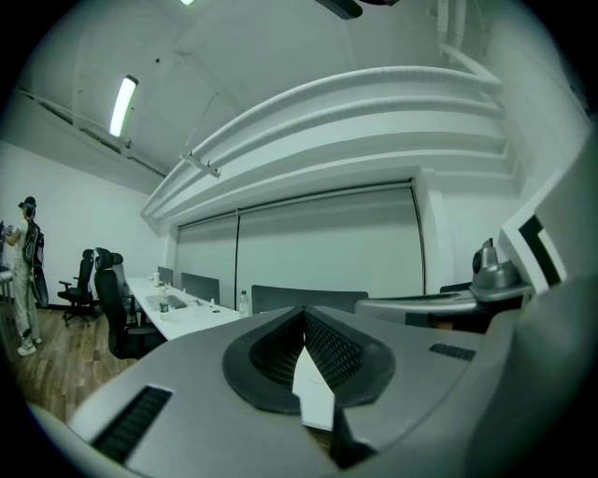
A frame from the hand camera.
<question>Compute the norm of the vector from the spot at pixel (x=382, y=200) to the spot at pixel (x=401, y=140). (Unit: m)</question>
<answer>roughly 0.481 m</answer>
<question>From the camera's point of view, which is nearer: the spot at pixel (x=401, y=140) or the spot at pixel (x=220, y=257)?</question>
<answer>the spot at pixel (x=401, y=140)</answer>
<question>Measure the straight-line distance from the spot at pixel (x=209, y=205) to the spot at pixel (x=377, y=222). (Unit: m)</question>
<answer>roughly 1.876 m</answer>
